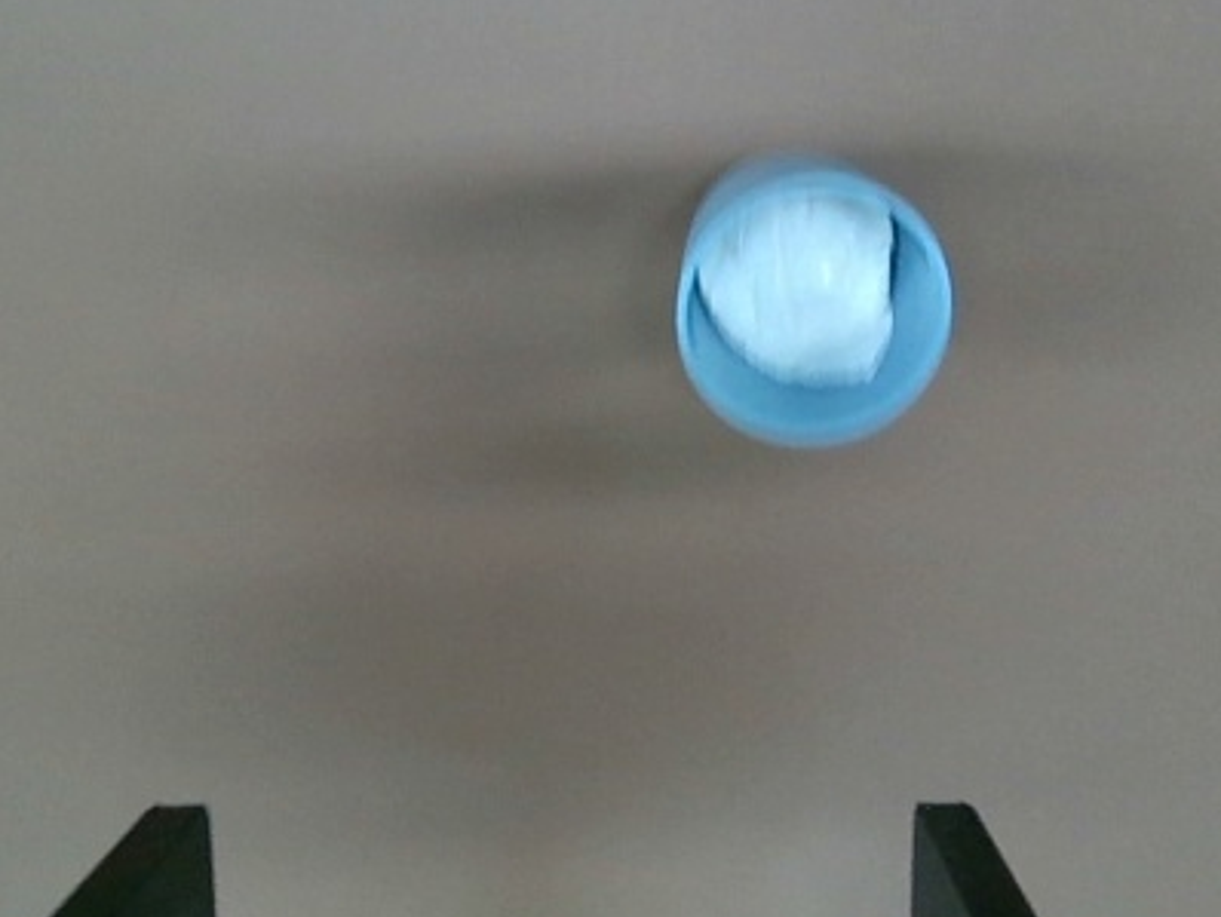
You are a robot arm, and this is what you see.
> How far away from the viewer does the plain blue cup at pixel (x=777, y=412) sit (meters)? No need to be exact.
I'd estimate 0.38 m.
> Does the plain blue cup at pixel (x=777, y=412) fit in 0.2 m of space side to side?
Yep
